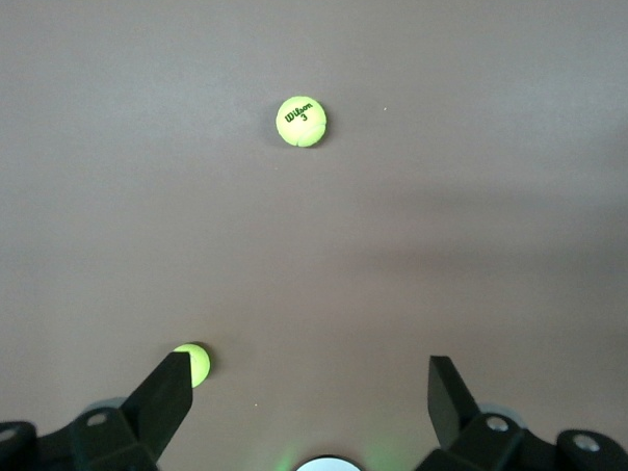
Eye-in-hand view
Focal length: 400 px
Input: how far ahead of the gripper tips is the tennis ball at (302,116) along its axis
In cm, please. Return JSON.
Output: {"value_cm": 38.6}
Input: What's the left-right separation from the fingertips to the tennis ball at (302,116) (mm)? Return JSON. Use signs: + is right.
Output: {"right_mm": -35}
